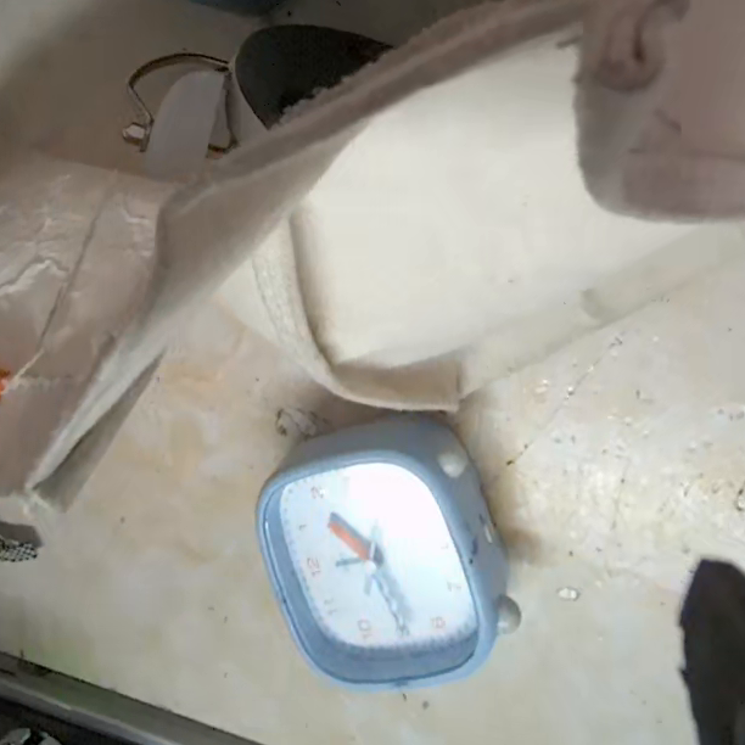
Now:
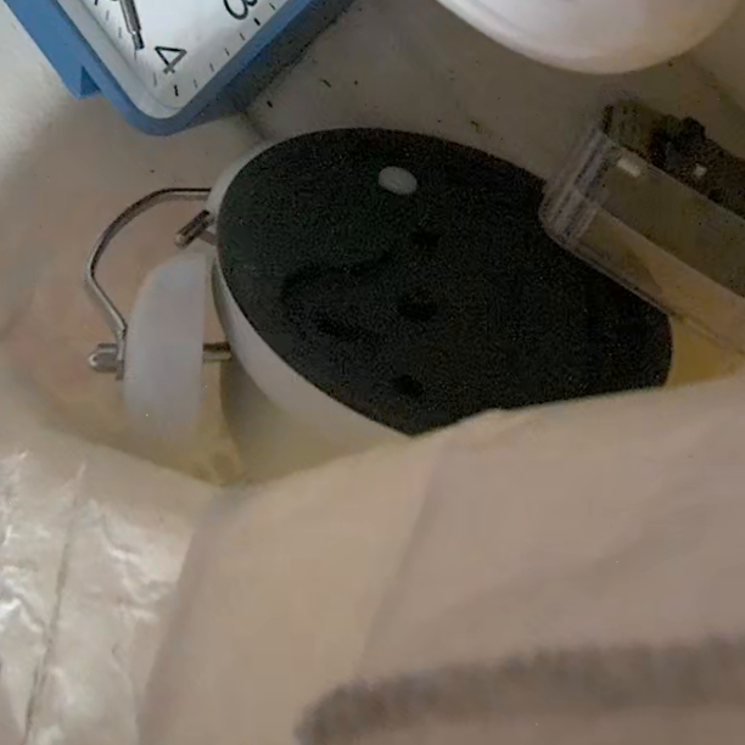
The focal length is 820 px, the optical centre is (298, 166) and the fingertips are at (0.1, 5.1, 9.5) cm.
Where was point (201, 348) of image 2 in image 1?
[207, 143]
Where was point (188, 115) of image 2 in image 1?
out of view
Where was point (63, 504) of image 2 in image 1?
[95, 198]
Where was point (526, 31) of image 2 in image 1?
out of view
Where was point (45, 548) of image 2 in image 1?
[76, 226]
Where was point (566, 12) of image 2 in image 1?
out of view
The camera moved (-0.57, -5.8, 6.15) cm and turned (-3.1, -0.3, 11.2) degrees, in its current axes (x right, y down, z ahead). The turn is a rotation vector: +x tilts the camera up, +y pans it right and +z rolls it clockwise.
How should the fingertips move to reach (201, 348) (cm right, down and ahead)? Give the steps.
Same point in image 1: (207, 143)
Lens distortion: small
Corrected for the turn = (207, 143) rotated by (3.1, 0.3, -11.2) degrees = (204, 117)
Shift in y = 117 - 348 = -231 px
Pixels from centre = 117 - 166 = -49 px
Depth = (focal length * move down - pixels from centre * move ahead) / shift = (820 * (-5.8) - (-49) * 6.15) / (-231) = (-4756 - (-301.35)) / (-231) = -4454.65 / (-231) = 19.3 cm
Right of the camera: about -2.3 cm
Down from the camera: about 4.0 cm
Offset = (right, down, depth) - fingertips = (-2.3, 4.0, 19.3) - (0.1, 5.1, 9.5) = (-2.4, -1.1, 9.8) cm
If I closed now, would that point be between the fingertips? no
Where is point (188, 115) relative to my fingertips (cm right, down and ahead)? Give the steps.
Same point in image 1: out of view, so can't triangulate
Depth: about 25.6 cm
Right of the camera = (x - centre x) * depth / focal length = (188 - 298) * 25.6 / 820 = -3.4 cm
Down from the camera = (y - centre y) * depth / focal length = (115 - 166) * 25.6 / 820 = -1.6 cm
Offset = (right, down, depth) - fingertips = (-3.4, -1.6, 25.6) - (0.1, 5.1, 9.5) = (-3.5, -6.7, 16.1) cm
If I closed now, would that point be between the fingertips? no
